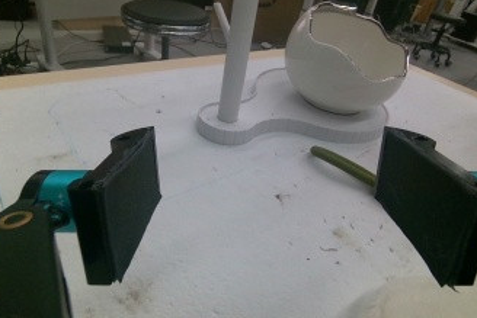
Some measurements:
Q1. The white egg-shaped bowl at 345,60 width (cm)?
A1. 12.6

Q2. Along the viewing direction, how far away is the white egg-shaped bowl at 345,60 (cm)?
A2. 29.9

